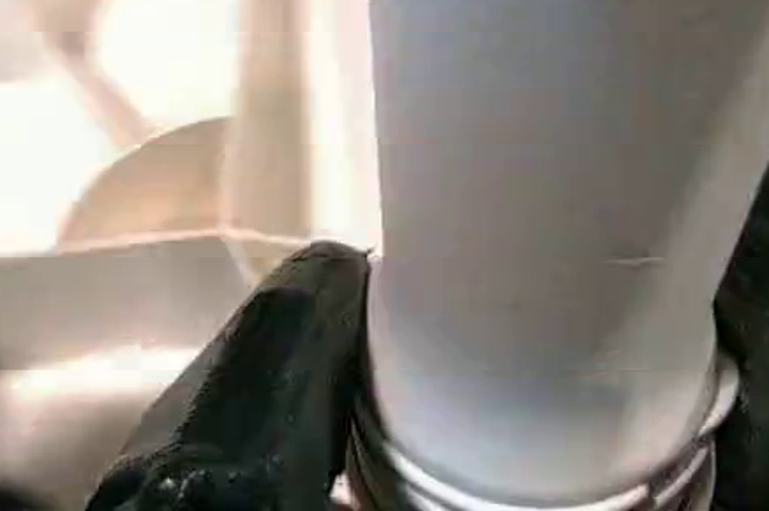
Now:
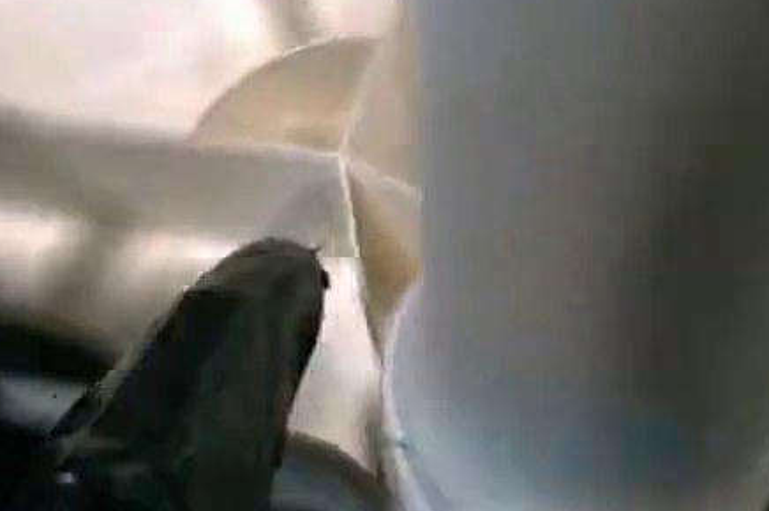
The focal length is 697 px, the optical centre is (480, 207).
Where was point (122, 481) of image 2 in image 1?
on the gripper
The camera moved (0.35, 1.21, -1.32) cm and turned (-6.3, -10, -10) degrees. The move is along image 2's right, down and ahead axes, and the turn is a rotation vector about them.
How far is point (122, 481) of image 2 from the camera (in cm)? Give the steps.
In image 1: it moves with the camera, so can't triangulate
Depth ≈ 5.6 cm
